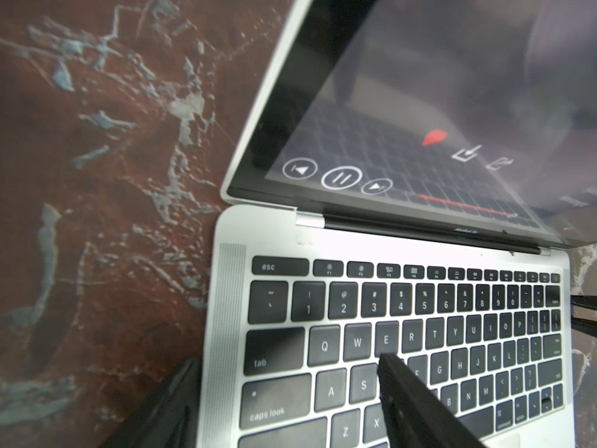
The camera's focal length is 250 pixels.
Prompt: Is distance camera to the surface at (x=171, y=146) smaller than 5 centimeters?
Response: No

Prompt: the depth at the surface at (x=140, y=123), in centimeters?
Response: 9.4 centimeters

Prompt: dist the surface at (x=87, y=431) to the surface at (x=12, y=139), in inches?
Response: 3.7 inches

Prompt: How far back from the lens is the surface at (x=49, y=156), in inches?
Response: 3.2 inches

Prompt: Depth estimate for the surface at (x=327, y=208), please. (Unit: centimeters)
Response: 11.2 centimeters

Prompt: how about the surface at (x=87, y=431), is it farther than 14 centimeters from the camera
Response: No

